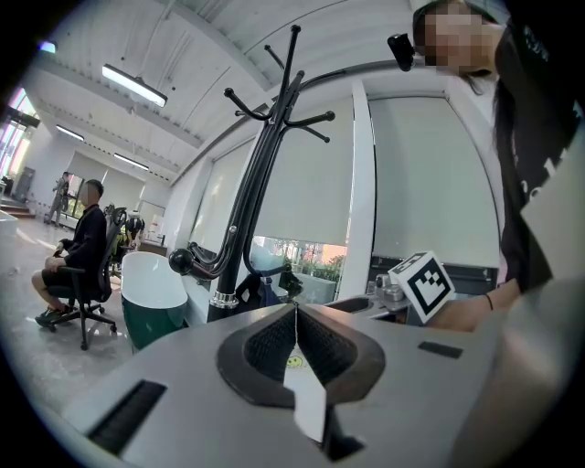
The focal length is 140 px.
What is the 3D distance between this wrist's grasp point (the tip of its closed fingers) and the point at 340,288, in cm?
46.5

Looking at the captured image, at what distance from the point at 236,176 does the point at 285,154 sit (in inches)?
33.17

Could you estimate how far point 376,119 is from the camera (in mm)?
813

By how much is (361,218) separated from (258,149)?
1.518 ft

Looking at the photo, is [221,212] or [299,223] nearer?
[299,223]

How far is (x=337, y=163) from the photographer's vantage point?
84.0 cm

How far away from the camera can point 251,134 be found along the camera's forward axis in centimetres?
169.5

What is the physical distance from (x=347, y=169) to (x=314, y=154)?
0.328 meters

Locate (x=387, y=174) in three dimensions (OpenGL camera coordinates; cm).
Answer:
(56.2, 36.3, -70.5)

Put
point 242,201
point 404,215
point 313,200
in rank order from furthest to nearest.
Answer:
1. point 313,200
2. point 404,215
3. point 242,201

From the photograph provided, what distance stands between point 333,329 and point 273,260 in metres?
1.275

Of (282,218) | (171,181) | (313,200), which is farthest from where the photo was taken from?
(171,181)

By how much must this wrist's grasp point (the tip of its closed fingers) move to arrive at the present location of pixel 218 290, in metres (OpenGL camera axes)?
(-0.138, -0.044, -0.102)

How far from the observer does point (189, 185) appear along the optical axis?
232.8cm

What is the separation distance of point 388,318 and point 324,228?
657 mm

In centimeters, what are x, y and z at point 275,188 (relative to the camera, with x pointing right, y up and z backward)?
(-15.0, 36.7, -108.1)

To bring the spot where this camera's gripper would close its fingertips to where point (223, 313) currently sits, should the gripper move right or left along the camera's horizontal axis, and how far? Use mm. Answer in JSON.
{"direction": "left", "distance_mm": 130}

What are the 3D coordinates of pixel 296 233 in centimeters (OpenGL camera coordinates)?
(1.6, 0.2, -87.2)

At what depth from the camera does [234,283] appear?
0.743ft

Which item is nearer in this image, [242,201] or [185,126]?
[242,201]

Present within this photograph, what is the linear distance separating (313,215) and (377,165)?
1.711 ft

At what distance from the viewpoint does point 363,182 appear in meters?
0.563

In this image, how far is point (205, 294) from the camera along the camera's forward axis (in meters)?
1.349

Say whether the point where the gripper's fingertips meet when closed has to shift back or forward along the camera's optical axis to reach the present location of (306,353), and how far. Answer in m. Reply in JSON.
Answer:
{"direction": "back", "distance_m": 0.024}

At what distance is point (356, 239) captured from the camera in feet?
1.727

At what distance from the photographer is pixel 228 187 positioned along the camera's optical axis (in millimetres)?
1693

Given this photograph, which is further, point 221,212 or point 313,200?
point 221,212
